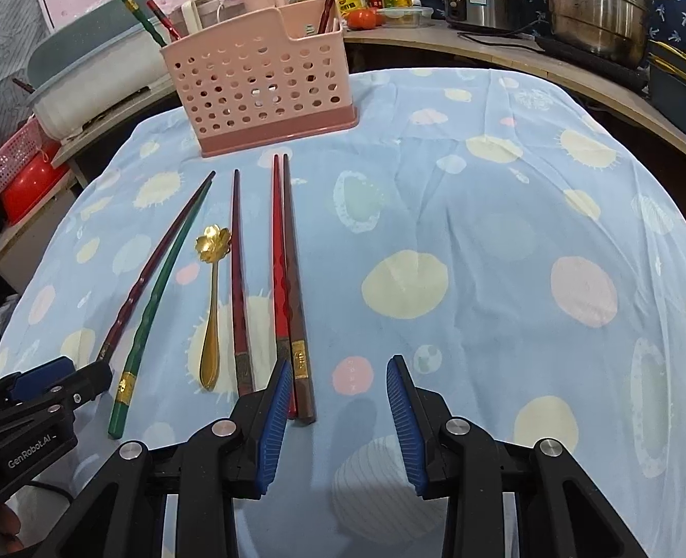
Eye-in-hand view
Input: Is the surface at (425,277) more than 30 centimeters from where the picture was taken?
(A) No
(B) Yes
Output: (A)
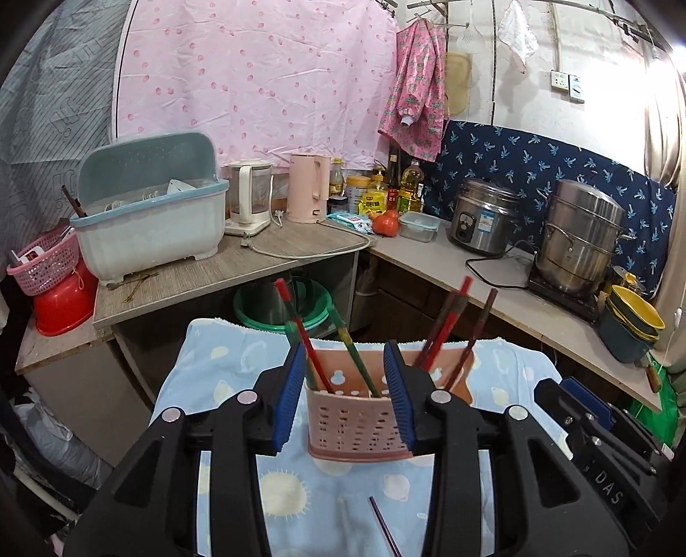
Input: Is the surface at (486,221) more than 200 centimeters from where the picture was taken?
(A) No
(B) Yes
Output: (A)
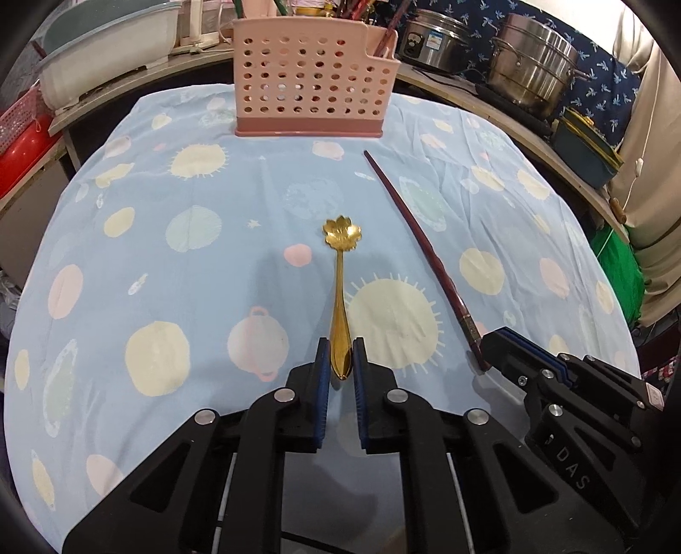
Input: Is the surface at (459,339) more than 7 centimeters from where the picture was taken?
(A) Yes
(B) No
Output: (A)
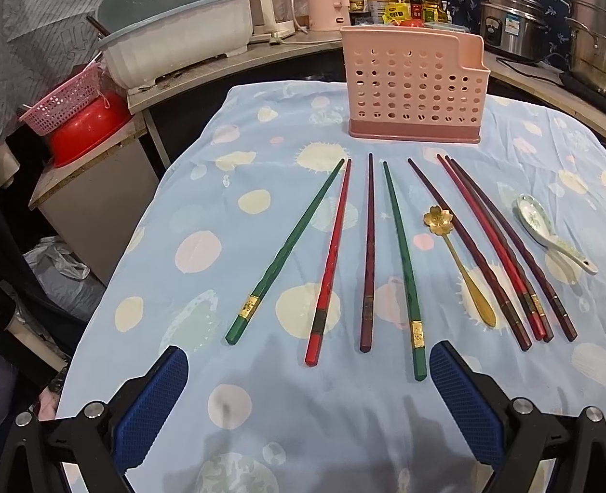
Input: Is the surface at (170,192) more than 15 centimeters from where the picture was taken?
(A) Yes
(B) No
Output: (A)
